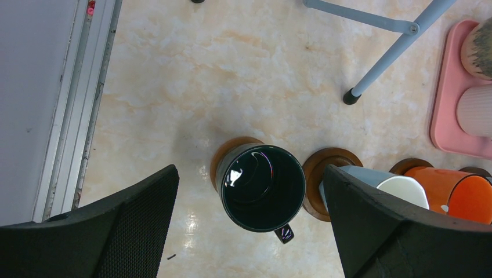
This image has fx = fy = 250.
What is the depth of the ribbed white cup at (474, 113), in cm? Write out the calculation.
Physical size ~ 8.0 cm
Edge pixels: (474, 87), (474, 135)
Size in the image = 135 - 87 = 48 px
Depth = focal length * physical size / size in the image = 250 * 8.0 / 48 = 41.7 cm
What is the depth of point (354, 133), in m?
0.38
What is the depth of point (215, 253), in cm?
33.6
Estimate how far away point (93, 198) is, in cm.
29.4
